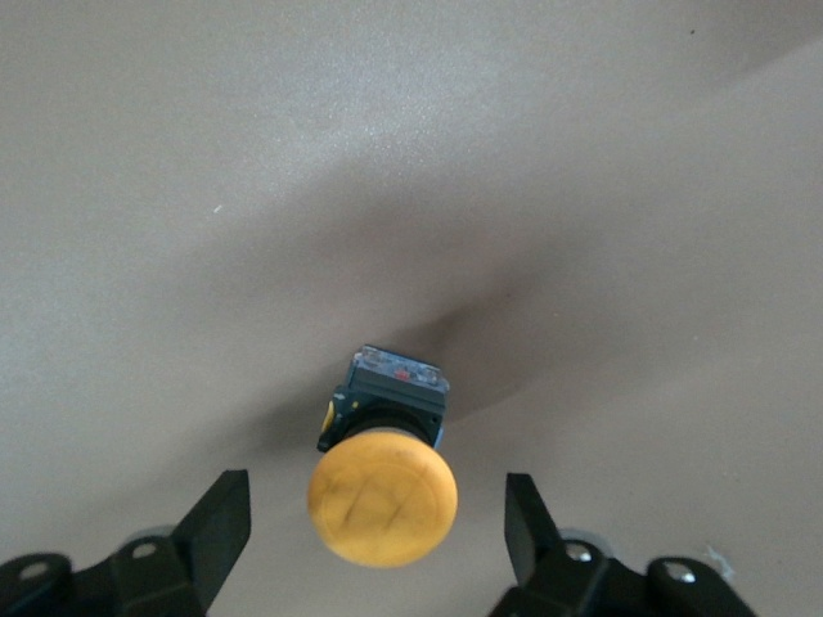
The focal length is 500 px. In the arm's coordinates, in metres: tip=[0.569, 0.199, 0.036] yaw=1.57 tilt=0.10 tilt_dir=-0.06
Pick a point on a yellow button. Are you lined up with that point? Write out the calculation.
Yellow button: pixel (382, 495)
Spot straight below the gripper: (381, 491)
Gap right in the image ≈ 0.002 m
Gap up in the image ≈ 0.022 m
Image right, in the arm's axes = (cos(yaw), sin(yaw)) = (cos(1.57), sin(1.57)) = (0.001, 1.000)
Image up, in the arm's axes = (-sin(yaw), cos(yaw)) = (-1.000, 0.001)
Move = gap right * image right + gap up * image up = 0.002 * (0.001, 1.000) + 0.022 * (-1.000, 0.001) = (-0.022, 0.002) m
New position = tip + move = (0.569, 0.199) + (-0.022, 0.002) = (0.547, 0.201) m
Distance to move = sqrt((-0.022)^2 + 0.002^2) = 0.022 m
Lined up (within 0.02 m)? 0.022 >= 0.02, so no
